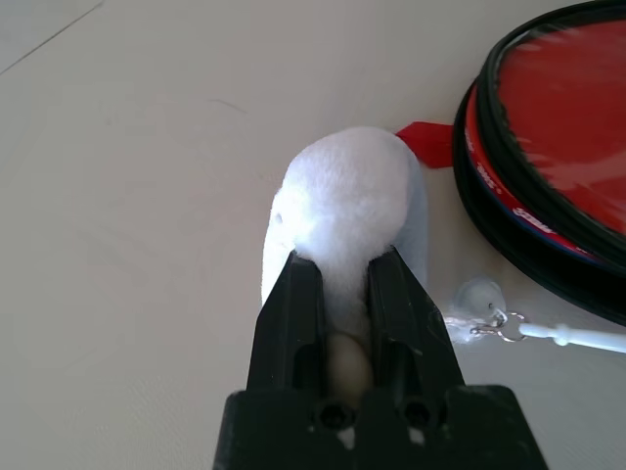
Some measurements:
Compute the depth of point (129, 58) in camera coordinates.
Depth: 28.2 centimeters.
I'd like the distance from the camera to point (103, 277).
About 18.7 centimeters.
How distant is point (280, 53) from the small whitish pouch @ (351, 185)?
Estimated: 18.2 centimeters.
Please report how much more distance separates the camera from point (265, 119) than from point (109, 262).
About 3.4 centimeters.
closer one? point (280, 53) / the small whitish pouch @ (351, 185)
Pretty sure it's the small whitish pouch @ (351, 185).
